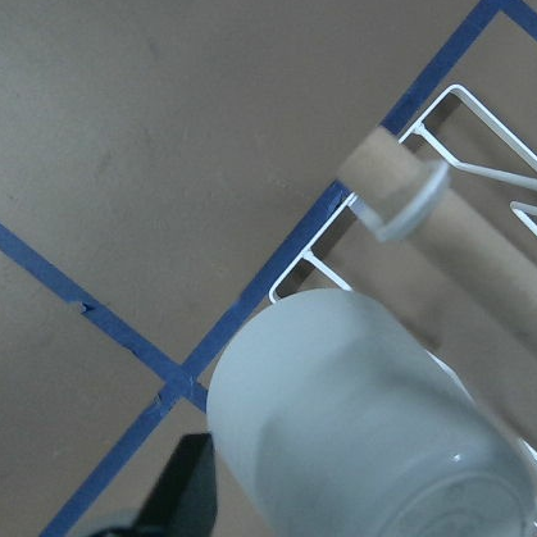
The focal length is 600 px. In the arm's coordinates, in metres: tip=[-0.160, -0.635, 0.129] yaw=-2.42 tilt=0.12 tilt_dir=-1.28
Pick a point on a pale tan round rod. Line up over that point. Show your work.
Pale tan round rod: at (454, 236)
Going straight down, the gripper lands at: (391, 444)
Error right in the picture ≈ 0.007 m
Error up in the picture ≈ 0.056 m
Picture right, in the arm's axes = (cos(yaw), sin(yaw)) = (cos(-2.42), sin(-2.42)) = (-0.751, -0.661)
Picture up, in the arm's axes = (-sin(yaw), cos(yaw)) = (0.661, -0.751)
Move = error right * picture right + error up * picture up = 0.007 * (-0.751, -0.661) + 0.056 * (0.661, -0.751) = (0.032, -0.047) m
Goal = tip + move = (-0.160, -0.635) + (0.032, -0.047) = (-0.128, -0.682) m
Length of the move = sqrt(0.032^2 + (-0.047)^2) = 0.057 m
Lined up before the move (within 0.02 m)? 0.057 >= 0.02, so no
